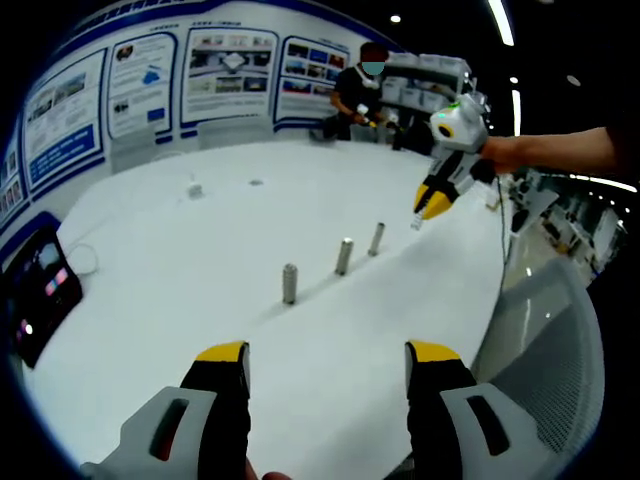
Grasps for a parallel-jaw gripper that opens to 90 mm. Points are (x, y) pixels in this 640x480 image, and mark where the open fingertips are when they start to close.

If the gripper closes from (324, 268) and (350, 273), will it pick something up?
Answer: No

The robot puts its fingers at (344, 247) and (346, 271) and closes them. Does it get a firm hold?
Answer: Yes

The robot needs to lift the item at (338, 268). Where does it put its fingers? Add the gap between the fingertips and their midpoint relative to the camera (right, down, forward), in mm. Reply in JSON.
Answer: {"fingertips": [[333, 257], [354, 260]], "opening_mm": 29, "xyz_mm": [27, 19, 285]}

